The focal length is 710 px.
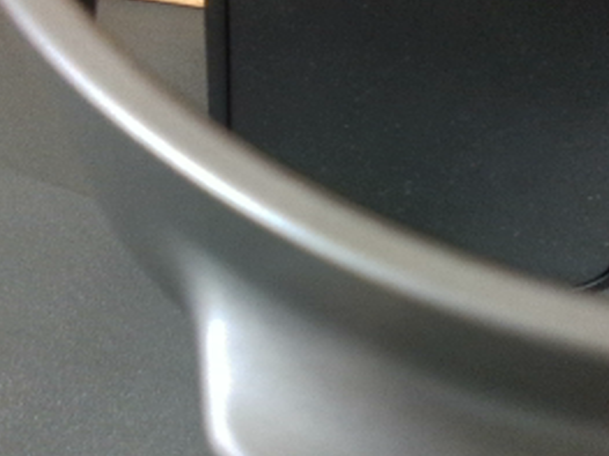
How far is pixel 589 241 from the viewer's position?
7.48 inches

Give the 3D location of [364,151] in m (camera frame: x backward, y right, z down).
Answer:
(-0.182, 0.015, -0.020)

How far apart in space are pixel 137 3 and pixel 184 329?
0.932 feet

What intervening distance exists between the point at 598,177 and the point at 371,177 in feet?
0.19

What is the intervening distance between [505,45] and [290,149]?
2.38 inches

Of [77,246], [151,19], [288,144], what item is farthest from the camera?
[151,19]

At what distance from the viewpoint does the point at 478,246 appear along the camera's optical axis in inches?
7.81

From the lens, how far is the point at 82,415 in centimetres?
28.8

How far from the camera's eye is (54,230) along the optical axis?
0.35 metres

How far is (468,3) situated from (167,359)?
0.21 metres

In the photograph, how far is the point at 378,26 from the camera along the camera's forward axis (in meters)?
0.16

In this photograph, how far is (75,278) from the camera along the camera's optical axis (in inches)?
13.20

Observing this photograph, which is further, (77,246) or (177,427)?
(77,246)

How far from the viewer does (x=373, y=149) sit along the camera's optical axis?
0.18 m

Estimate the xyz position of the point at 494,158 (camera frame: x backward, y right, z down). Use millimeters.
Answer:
(-176, 48, -17)

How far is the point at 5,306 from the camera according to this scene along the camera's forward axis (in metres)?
0.32

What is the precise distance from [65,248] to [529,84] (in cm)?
25.4

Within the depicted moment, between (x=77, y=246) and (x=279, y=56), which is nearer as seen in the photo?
(x=279, y=56)

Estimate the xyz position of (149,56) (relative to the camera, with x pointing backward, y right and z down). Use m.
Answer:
(-0.470, -0.101, -0.111)

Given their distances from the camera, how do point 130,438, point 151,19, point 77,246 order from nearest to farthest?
point 130,438
point 77,246
point 151,19

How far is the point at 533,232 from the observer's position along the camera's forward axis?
191mm

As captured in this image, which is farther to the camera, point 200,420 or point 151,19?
point 151,19

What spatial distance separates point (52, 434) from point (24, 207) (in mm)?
126
